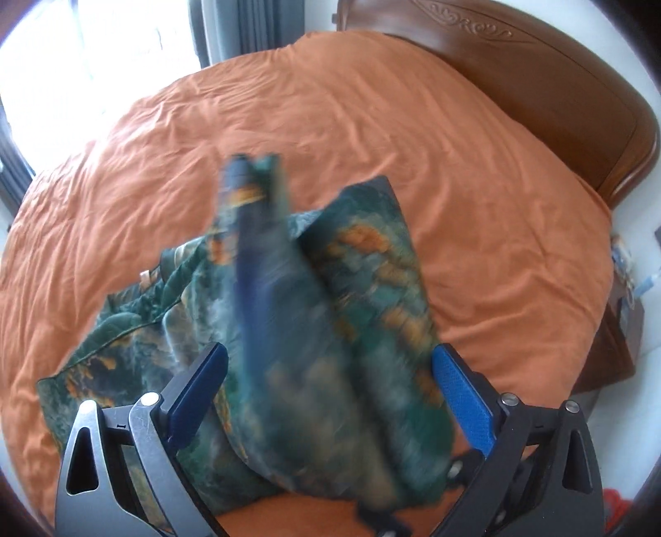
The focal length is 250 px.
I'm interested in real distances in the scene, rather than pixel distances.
- est. distance point 529,316 to point 488,175: 14 inches
- range to point 152,148: 19 inches
- estimated 3D distance, point 359,66 to point 111,303: 39 inches
